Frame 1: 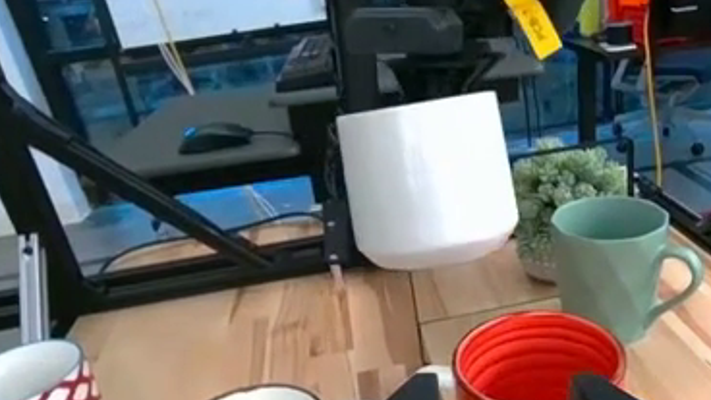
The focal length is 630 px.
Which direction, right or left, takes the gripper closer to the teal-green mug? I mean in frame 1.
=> right
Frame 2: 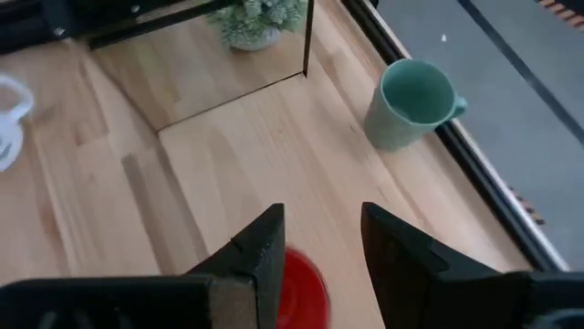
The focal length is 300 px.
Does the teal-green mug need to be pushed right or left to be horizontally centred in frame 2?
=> left
